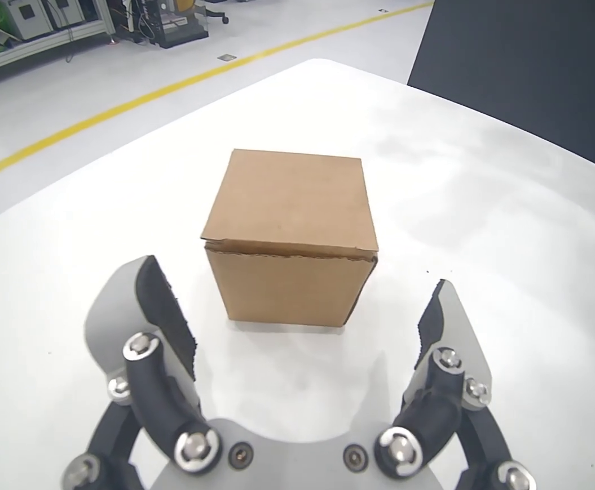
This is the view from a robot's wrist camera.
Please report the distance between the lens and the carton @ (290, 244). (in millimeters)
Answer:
124mm
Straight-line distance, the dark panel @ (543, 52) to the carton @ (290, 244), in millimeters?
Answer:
1013mm
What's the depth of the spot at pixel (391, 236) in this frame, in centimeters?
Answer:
24.4cm
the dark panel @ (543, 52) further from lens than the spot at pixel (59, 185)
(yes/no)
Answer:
Yes
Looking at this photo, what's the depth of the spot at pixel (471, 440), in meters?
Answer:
0.068m
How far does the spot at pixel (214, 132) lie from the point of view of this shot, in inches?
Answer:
13.3in
